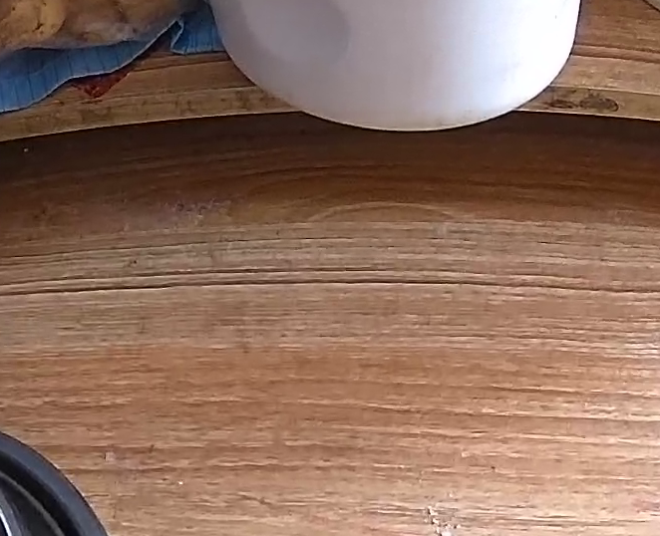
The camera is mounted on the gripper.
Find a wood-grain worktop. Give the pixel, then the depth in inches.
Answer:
<371, 366>, 9.6 inches
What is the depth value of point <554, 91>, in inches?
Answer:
Roughly 8.8 inches.
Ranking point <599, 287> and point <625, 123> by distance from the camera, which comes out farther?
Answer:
Point <625, 123>.
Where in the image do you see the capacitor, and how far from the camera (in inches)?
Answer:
Not in view.
